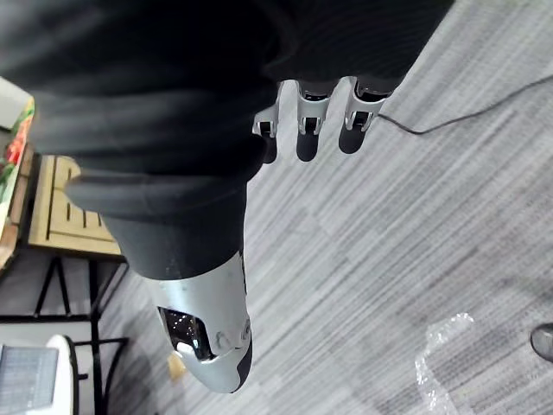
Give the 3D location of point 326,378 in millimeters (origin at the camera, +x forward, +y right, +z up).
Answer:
(683, 149, -418)

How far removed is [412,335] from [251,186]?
0.75m

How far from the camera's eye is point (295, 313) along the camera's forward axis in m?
0.79

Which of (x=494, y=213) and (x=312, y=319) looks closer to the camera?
(x=494, y=213)

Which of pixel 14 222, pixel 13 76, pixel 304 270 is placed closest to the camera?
pixel 13 76

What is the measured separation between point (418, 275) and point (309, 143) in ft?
1.82

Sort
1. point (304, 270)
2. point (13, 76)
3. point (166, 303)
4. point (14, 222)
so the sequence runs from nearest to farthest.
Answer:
point (13, 76) < point (166, 303) < point (304, 270) < point (14, 222)

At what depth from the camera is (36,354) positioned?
106.2 centimetres

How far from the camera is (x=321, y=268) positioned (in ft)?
2.52

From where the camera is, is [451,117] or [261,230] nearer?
[451,117]

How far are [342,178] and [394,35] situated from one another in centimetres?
75.5

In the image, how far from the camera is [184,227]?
0.07 meters

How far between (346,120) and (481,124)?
0.63 m

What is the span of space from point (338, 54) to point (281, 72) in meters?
0.02

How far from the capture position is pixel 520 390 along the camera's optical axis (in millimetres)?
447

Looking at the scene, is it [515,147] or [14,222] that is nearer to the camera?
[515,147]

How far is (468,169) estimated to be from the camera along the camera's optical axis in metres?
0.58

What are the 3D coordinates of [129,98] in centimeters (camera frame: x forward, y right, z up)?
(5.1, -2.7, 2.3)

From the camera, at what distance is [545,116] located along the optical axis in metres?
0.51

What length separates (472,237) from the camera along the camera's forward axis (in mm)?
551

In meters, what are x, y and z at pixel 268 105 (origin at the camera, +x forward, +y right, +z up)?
(0.068, 0.000, 0.029)

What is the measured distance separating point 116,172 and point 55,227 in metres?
1.98

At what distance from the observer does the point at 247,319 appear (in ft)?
0.38
